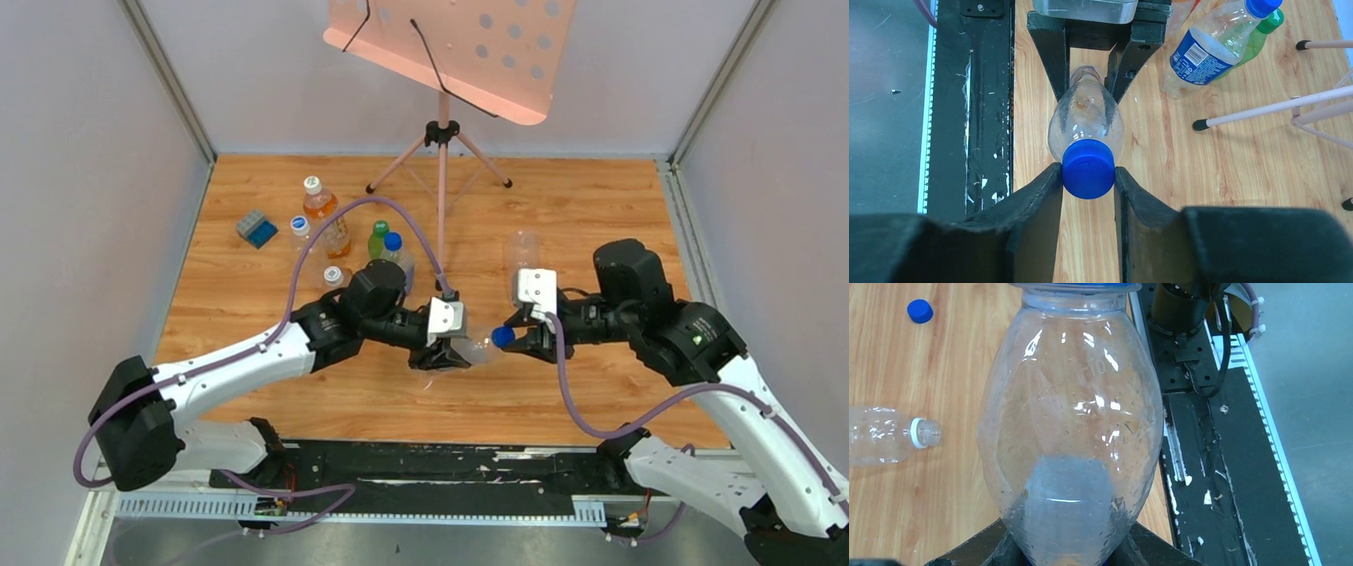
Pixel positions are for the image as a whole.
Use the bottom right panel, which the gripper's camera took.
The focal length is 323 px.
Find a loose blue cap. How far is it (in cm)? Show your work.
Position in the image: (920, 311)
Edge pixels: (909, 316), (931, 306)
Span in pixels = √((931 - 909)² + (316 - 306)²) = 24 px
Physical span ≈ 3.1 cm
Depth = focal length · physical span / span in pixels = 323 · 3.1 / 24 = 41.7 cm
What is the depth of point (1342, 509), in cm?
31.8
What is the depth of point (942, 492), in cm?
34.0
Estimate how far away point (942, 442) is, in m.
0.36
